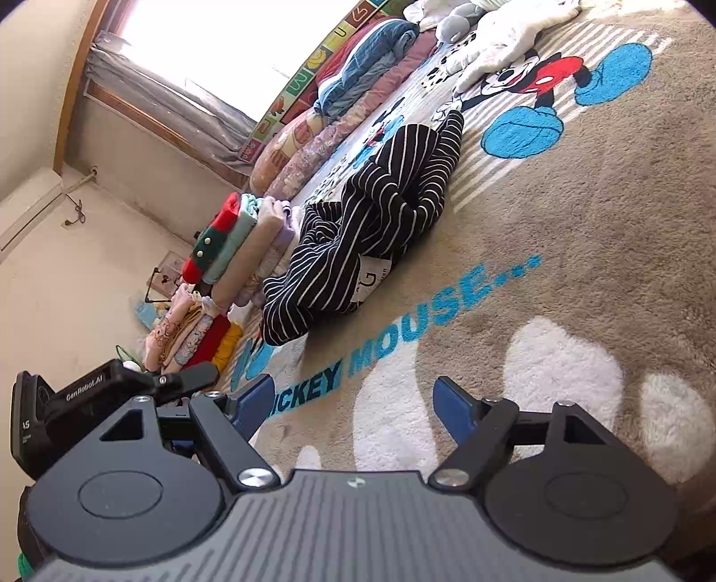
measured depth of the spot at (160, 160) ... 194.7 centimetres
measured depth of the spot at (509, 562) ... 3.4 centimetres
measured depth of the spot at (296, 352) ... 41.1 centimetres
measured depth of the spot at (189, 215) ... 226.9 centimetres
